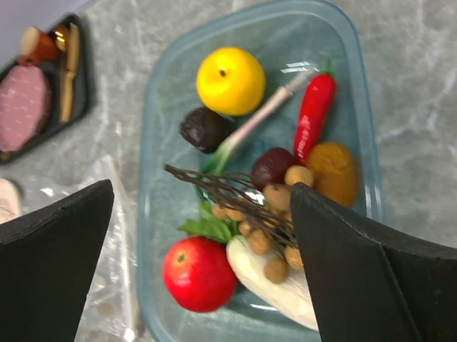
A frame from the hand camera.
1. If the red apple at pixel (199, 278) were nudged slightly to the right from the camera's view, would the red apple and the red chili at pixel (320, 91) end up closer together or further apart?
closer together
2. If the red chili at pixel (320, 91) were in the middle of the frame, which direction, right or left, would the camera turn to put the red apple there instead?
left
